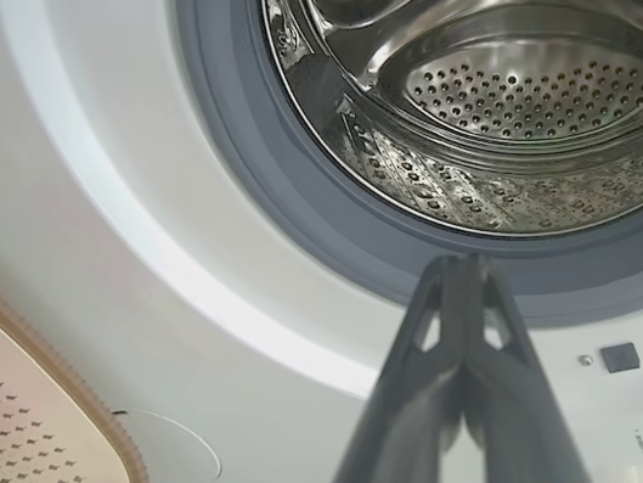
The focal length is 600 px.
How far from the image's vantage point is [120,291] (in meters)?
0.439

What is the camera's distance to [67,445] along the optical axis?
1.530ft

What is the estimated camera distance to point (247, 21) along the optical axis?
0.366 metres

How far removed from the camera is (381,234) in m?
0.405

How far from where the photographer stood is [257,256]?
0.411 metres

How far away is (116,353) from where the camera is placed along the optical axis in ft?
1.588

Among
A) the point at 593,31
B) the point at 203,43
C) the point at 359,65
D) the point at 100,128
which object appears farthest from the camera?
the point at 359,65

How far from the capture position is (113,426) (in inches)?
18.19

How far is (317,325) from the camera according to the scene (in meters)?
0.431

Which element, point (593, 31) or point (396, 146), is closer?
point (593, 31)

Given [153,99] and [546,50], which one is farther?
[546,50]

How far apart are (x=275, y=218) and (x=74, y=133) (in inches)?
4.76

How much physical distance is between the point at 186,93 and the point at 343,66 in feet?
1.316

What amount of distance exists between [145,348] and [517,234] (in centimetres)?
27.8

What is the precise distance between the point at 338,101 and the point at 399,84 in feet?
0.265

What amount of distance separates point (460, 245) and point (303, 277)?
10.7 cm

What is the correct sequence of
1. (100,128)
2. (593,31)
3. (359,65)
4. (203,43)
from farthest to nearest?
(359,65) > (593,31) > (100,128) > (203,43)

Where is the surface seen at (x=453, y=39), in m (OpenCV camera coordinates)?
(0.146, -0.229, 0.661)

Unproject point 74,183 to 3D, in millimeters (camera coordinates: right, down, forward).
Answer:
(-140, -34, 392)

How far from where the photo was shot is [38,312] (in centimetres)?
48.0

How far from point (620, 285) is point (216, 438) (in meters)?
0.345

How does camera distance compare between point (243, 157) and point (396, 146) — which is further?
point (396, 146)

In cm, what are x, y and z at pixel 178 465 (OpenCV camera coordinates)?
(-12.1, 19.4, 56.3)
